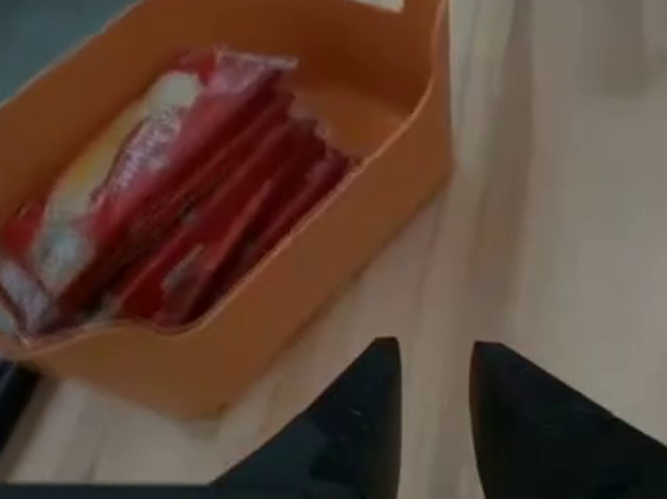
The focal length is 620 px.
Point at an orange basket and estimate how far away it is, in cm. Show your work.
Position in the image: (256, 0)
Edges: (107, 26), (323, 304)
Size in the image = sqrt((323 - 107)^2 + (304 - 26)^2) = 352 px
Actual size ≈ 20.6 cm
Depth = focal length * actual size / size in the image = 620 * 20.6 / 352 = 36.3 cm
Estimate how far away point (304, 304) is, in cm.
32.5
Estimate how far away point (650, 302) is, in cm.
30.1
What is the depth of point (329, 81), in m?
0.432
